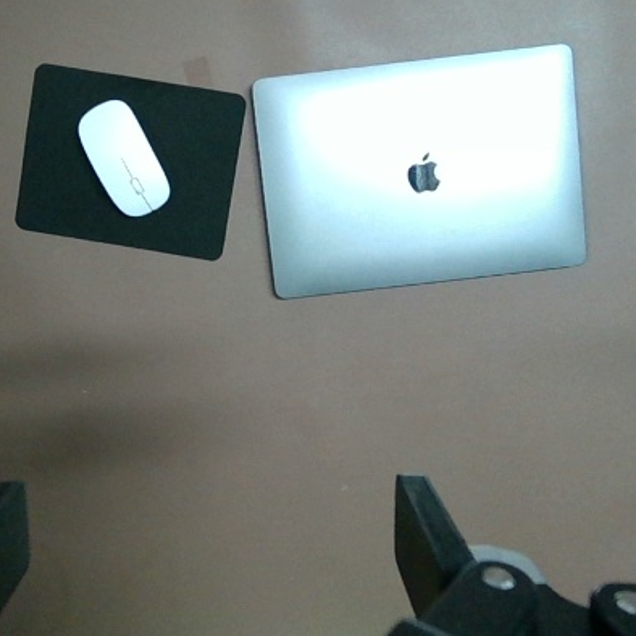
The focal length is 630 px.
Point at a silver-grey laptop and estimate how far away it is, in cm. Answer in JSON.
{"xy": [422, 171], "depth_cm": 59.6}
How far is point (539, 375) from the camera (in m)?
0.616
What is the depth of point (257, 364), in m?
0.621
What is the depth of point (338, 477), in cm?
62.9
